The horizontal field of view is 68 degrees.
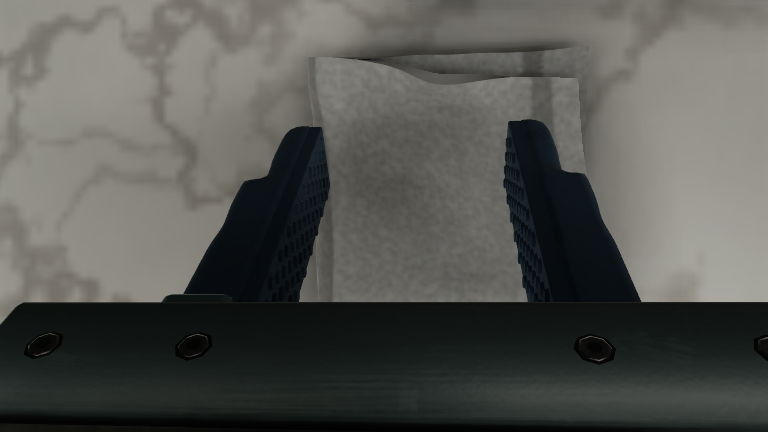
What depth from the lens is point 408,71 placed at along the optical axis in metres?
0.19

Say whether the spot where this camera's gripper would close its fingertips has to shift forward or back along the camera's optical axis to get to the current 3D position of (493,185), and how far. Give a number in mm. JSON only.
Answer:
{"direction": "forward", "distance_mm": 37}

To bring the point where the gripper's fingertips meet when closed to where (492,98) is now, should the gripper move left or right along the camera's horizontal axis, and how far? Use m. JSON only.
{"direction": "right", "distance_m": 0.029}

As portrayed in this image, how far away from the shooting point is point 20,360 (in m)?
0.07

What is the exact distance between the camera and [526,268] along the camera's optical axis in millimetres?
122

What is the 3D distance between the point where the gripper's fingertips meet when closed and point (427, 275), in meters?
0.05

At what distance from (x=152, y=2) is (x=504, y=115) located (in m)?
0.15

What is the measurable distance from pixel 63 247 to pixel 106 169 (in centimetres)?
3.7

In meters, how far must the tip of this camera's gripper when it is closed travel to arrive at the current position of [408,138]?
0.04

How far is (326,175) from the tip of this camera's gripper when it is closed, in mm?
26

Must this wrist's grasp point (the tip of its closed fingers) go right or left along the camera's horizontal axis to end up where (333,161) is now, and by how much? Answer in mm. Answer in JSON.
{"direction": "left", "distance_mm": 26}

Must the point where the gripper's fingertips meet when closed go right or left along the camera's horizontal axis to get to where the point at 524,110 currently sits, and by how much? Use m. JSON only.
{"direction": "right", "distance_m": 0.040}

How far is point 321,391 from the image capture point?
0.219ft

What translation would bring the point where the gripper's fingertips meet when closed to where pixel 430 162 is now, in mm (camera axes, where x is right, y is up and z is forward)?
(8, 2, 40)

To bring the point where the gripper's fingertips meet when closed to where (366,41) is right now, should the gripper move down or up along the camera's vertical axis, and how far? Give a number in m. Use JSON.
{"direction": "up", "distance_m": 0.052}

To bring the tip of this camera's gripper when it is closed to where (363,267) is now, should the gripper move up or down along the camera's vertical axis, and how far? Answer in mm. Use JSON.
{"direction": "down", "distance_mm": 35}

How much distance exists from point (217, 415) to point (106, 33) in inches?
8.65

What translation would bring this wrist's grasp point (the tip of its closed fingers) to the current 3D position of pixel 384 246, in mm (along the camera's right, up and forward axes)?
(-9, -28, 33)

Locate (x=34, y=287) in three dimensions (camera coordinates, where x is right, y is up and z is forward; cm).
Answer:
(-14.4, -2.9, 23.6)

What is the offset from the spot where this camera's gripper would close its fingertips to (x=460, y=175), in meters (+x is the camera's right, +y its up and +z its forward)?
(0.018, -0.003, 0.039)
